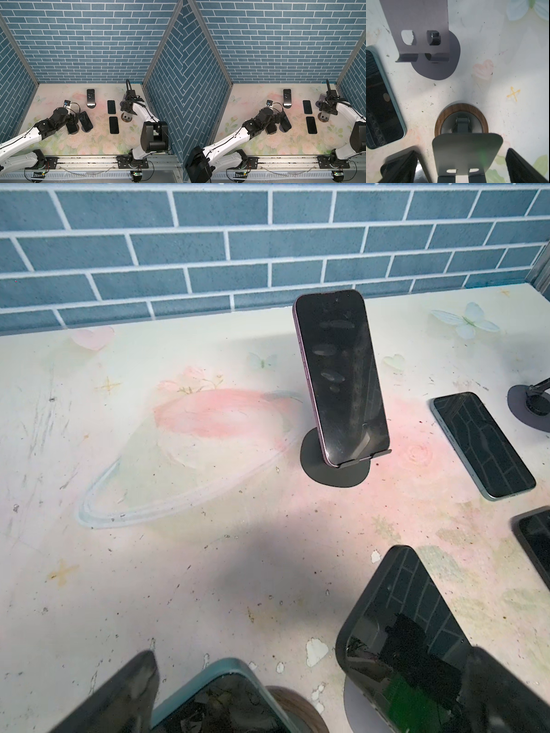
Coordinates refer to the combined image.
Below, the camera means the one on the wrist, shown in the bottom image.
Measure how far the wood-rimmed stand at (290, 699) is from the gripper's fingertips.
Roughly 0.182 metres.
